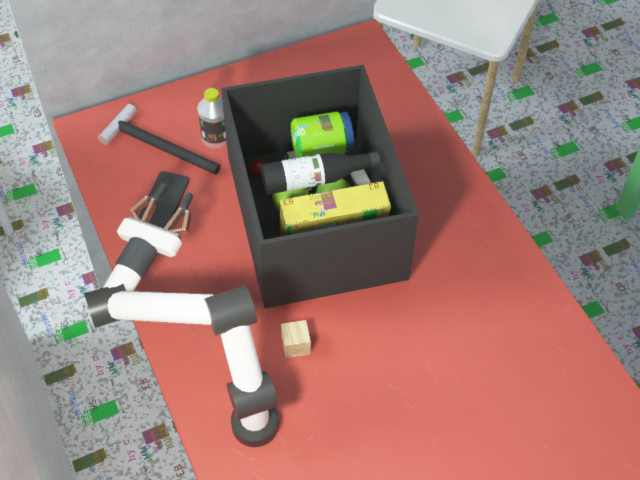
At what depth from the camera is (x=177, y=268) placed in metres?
2.04

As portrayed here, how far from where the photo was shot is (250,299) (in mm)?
1642

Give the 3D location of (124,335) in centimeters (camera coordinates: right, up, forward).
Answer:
(-56.8, -27.7, 290.1)

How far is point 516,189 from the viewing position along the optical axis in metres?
3.23

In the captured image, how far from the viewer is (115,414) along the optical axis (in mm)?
2756

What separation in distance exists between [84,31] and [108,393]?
1089mm

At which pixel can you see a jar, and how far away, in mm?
(322, 134), 2040 mm

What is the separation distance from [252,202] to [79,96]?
2.172 feet

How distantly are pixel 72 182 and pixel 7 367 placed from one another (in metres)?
0.75

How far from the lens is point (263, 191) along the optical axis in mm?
2149

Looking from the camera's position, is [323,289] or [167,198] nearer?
[323,289]

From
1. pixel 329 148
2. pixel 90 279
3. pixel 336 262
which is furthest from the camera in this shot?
pixel 90 279

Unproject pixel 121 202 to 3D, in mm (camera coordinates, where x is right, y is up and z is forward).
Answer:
(-424, 80, 2133)

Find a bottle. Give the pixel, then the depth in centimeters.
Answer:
(212, 119), 214.7 centimeters

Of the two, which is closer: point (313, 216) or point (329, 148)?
point (313, 216)

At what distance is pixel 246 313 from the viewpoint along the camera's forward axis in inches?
64.60

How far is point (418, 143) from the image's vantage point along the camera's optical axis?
223.6 centimetres

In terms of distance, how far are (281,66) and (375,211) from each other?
599mm

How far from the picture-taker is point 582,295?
9.820 ft
